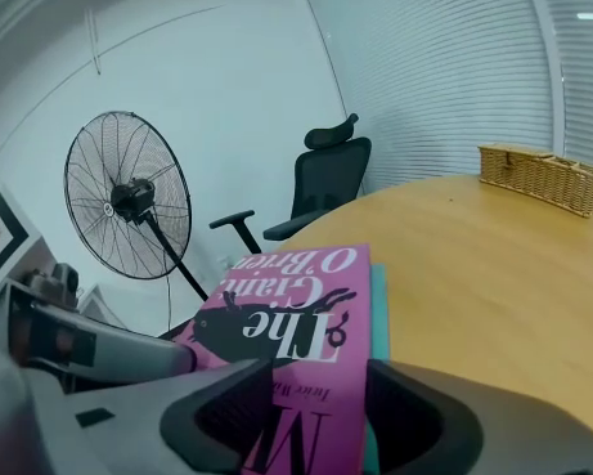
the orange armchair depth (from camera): Not in view
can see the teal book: Yes
